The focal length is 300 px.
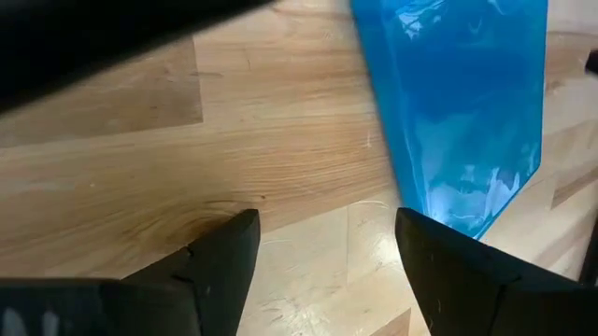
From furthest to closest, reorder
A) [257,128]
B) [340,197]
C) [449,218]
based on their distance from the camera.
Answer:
[449,218] > [340,197] > [257,128]

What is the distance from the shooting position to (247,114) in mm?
87

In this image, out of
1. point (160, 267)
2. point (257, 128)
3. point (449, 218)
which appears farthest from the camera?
point (449, 218)

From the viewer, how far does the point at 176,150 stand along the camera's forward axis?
0.08 m

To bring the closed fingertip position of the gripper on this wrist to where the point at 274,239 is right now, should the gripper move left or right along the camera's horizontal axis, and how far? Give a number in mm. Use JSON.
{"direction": "left", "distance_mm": 19}

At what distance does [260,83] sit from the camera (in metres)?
0.09

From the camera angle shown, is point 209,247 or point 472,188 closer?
point 209,247

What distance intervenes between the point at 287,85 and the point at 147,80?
38 millimetres

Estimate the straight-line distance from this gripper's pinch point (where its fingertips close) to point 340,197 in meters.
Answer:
0.01

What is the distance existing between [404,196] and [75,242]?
4.76 inches

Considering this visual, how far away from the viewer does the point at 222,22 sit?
80mm

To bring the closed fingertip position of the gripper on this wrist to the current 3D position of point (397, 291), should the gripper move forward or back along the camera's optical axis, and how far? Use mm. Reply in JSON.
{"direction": "forward", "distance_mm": 47}

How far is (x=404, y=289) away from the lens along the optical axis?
0.16 m

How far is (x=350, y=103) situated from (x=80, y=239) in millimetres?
88

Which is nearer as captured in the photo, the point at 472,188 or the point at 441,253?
the point at 441,253

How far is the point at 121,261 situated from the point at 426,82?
0.410ft

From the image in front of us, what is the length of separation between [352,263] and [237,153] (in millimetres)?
73

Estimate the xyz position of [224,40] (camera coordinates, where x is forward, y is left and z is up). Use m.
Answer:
(0.080, 0.020, 0.035)

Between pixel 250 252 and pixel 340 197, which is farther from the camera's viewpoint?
pixel 340 197

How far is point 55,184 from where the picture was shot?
66 mm

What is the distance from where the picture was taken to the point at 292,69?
0.09m

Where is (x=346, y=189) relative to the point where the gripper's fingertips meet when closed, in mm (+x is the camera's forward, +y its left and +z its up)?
(7, -7, 12)

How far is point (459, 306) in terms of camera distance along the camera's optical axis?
2.79 inches

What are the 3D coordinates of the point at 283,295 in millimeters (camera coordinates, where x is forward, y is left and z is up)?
(113, 7, -46)

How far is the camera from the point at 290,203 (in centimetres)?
10.3

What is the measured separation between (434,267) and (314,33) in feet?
0.25

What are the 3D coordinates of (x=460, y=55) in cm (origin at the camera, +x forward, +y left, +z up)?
(13.3, -7.1, 5.1)
